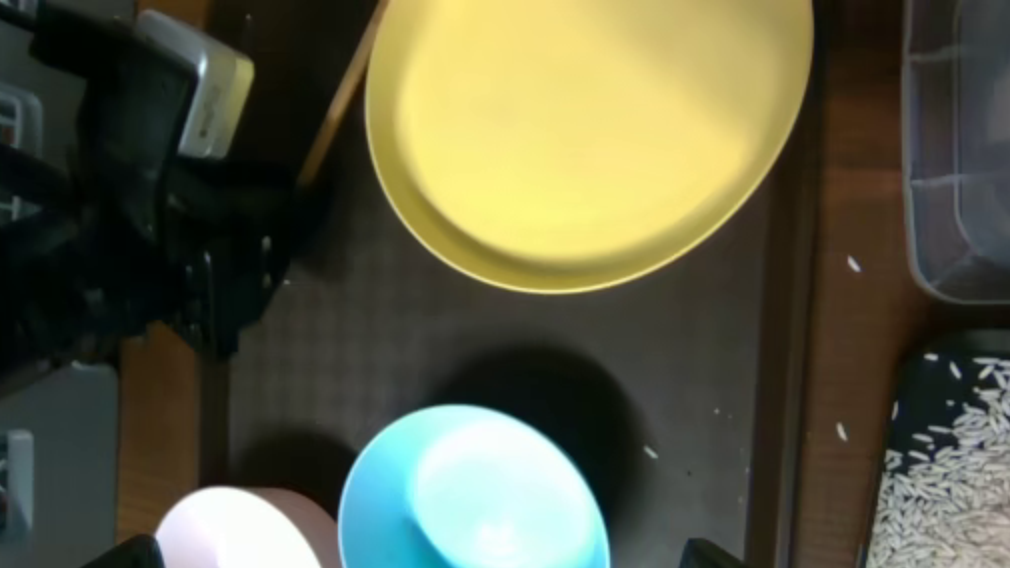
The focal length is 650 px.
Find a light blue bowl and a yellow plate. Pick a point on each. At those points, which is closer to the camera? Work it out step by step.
Light blue bowl: at (473, 541), depth ≈ 31.6 cm
Yellow plate: at (581, 119), depth ≈ 28.7 cm
Depths: 28.7 < 31.6
Closer: yellow plate
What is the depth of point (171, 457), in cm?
40.1
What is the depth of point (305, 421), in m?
0.358
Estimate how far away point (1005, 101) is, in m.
0.221
